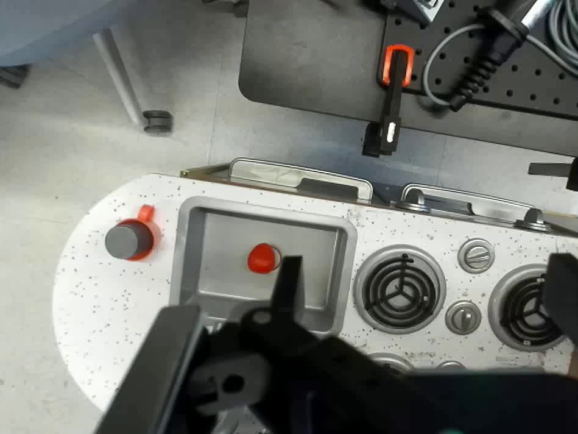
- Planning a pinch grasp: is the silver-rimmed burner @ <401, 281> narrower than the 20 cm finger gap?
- Yes.
